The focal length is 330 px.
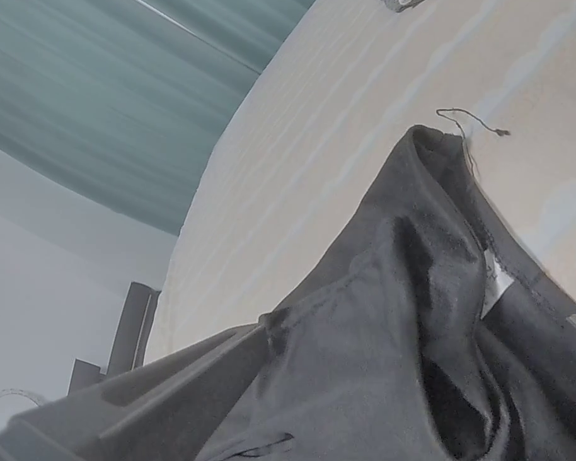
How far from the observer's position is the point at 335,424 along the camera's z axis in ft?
0.535

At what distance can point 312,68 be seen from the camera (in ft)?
1.733

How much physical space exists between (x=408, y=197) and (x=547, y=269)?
2.80 inches

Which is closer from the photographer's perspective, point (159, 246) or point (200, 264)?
point (200, 264)

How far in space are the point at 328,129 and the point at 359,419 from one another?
0.266m

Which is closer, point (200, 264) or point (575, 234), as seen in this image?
point (575, 234)

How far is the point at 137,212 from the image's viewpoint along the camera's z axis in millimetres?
2573

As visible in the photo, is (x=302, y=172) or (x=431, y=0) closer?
(x=431, y=0)

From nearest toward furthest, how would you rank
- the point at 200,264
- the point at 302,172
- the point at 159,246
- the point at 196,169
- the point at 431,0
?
1. the point at 431,0
2. the point at 302,172
3. the point at 200,264
4. the point at 196,169
5. the point at 159,246

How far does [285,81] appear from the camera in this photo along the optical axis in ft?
2.314

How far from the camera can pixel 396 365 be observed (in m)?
0.138

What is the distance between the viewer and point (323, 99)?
1.269ft

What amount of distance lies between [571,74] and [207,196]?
3.266 ft

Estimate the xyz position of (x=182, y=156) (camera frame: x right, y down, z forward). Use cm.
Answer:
(-68.4, -44.3, 211.6)

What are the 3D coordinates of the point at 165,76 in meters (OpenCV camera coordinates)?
(-0.707, -0.780, 1.696)

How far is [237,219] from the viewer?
539mm

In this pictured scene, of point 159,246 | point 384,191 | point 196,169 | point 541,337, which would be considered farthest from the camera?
point 159,246

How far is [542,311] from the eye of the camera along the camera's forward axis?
0.297 feet

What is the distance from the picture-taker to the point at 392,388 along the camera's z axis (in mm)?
135

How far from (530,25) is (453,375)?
18.1cm

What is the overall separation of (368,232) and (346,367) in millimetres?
74

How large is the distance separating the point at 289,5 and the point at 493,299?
1.612 m

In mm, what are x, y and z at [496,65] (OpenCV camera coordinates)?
(111, -90, 139)
